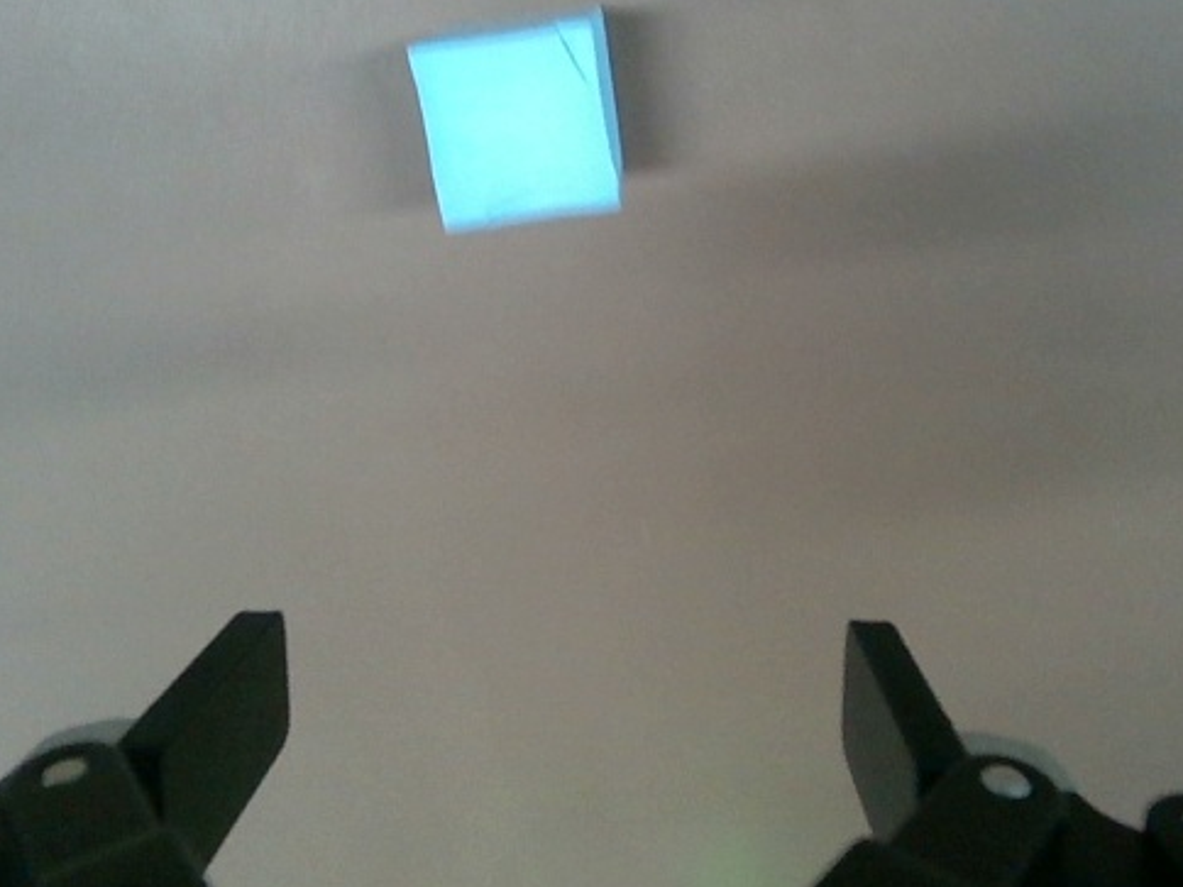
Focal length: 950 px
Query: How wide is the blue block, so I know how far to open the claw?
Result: 2.4 inches
